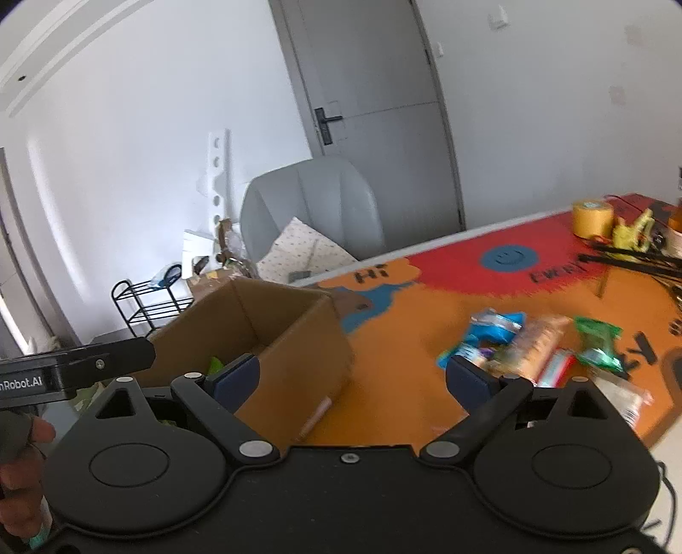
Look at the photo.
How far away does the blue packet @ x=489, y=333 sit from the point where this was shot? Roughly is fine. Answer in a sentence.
I'd estimate 293 millimeters.
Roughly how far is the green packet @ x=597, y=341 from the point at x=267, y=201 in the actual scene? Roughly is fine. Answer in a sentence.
That's roughly 1060 millimeters.
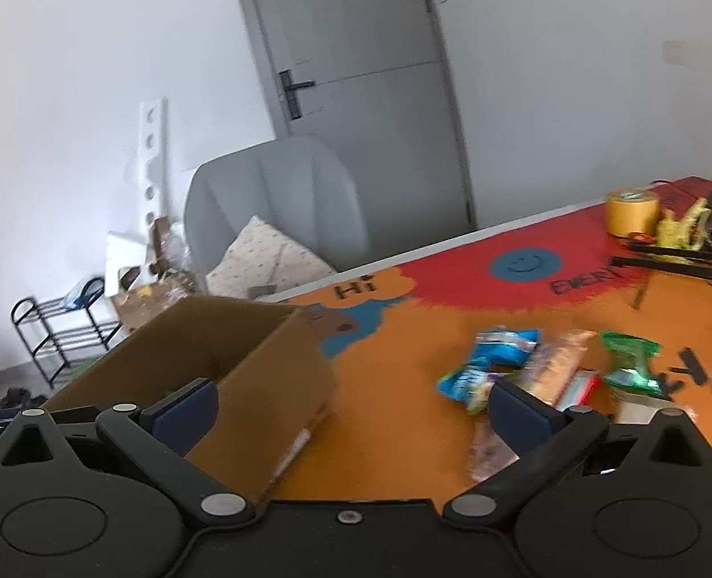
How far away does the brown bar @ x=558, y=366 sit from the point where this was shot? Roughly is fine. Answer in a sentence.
I'd estimate 294 millimeters.
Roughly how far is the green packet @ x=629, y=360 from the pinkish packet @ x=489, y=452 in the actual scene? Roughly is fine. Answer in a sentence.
That's roughly 134 millimeters.
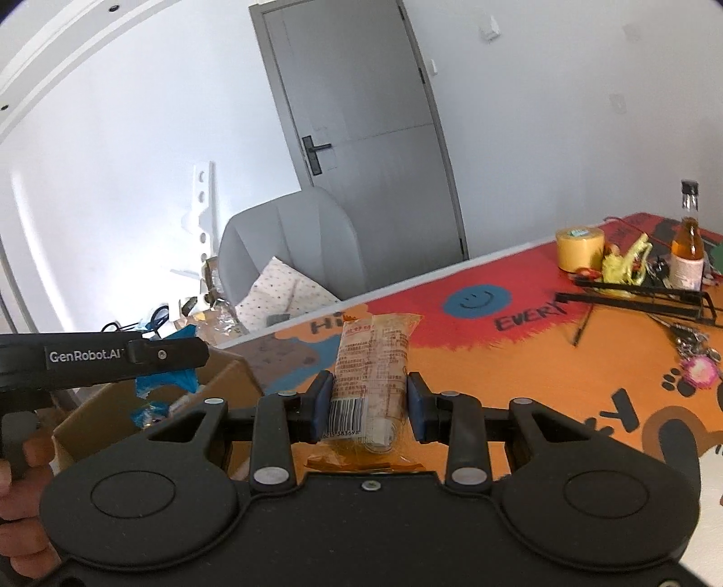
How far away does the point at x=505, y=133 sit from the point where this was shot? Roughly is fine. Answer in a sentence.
I'd estimate 1170 millimeters.
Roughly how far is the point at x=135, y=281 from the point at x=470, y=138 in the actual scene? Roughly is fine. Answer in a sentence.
That's roughly 2183 millimeters.
